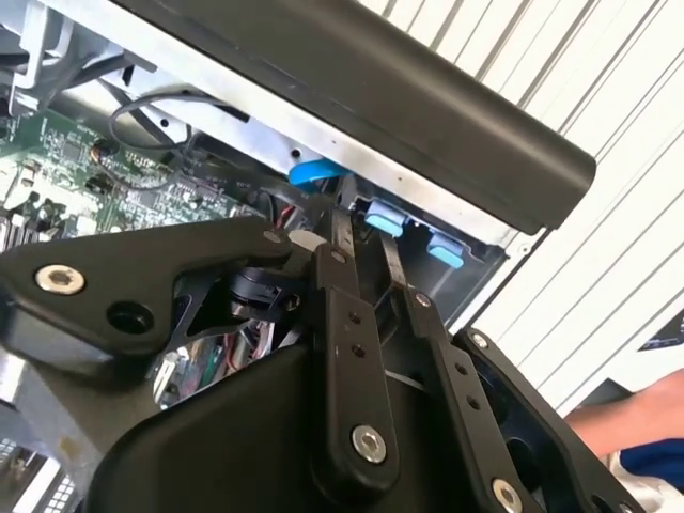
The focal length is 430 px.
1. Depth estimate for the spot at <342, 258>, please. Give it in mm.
125
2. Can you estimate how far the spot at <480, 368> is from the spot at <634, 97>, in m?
0.29
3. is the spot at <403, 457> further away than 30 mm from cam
yes
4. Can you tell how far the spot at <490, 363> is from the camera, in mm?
110
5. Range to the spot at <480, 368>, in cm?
11
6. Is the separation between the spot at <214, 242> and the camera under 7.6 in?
yes
